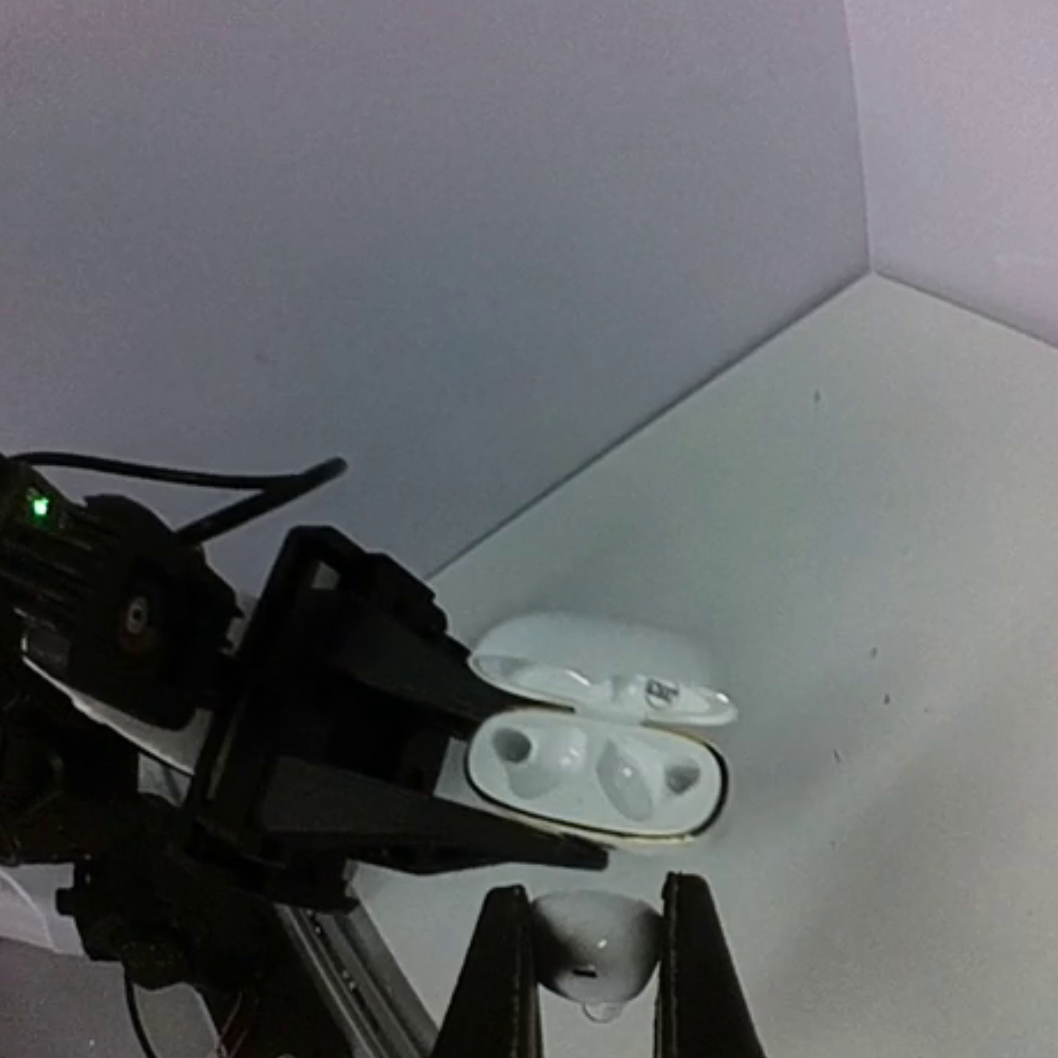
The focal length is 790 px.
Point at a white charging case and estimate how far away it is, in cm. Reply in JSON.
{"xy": [598, 759], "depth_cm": 14.9}
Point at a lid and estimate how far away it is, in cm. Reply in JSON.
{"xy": [607, 669], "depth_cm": 15.2}
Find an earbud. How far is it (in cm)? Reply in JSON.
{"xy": [598, 939], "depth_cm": 8.8}
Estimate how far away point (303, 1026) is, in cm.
36.4
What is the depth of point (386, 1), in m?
0.386
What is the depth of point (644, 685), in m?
0.148
